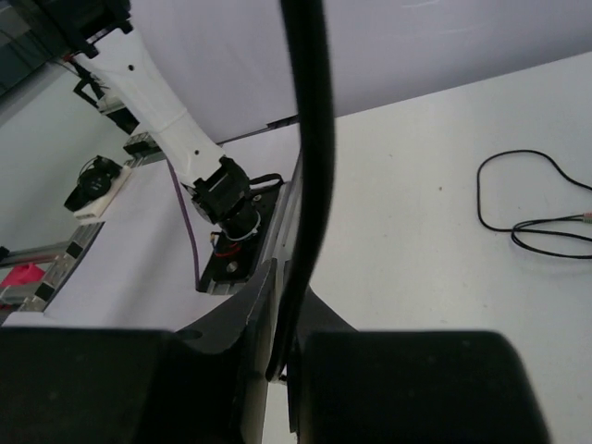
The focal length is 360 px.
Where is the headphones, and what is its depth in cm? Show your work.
Pixel: (99, 171)
Edges: (74, 211), (108, 159)
Span in the image = sqrt((108 - 74)**2 + (211 - 159)**2) = 62 px
Actual span ~ 15.6 cm
Distance = focal length * actual span / span in the image = 360 * 15.6 / 62 = 90.6 cm
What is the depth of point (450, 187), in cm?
49.7
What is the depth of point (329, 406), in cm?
2.9
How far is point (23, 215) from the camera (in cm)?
213.7
